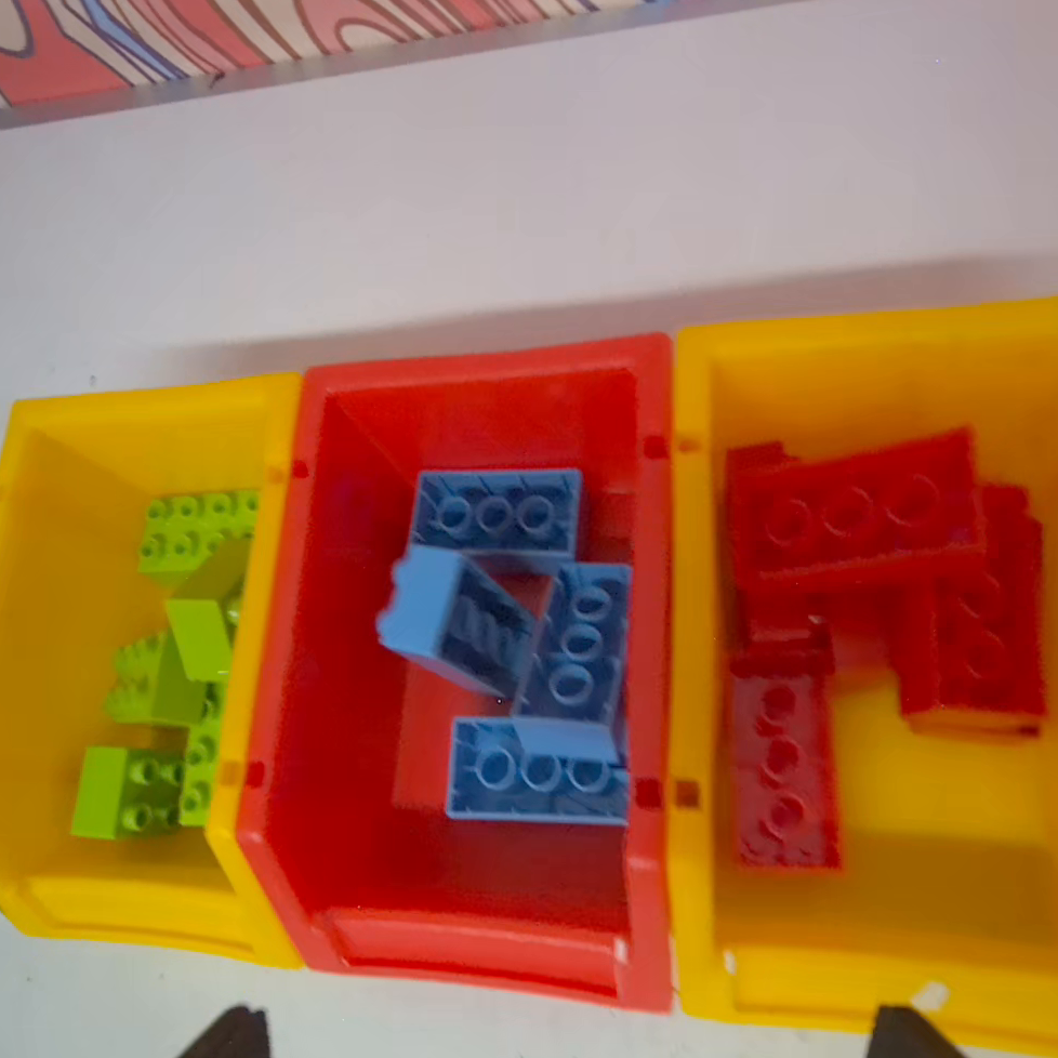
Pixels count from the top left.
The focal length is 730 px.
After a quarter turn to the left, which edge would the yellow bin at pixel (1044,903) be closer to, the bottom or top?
top
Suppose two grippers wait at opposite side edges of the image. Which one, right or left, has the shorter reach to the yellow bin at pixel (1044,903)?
right
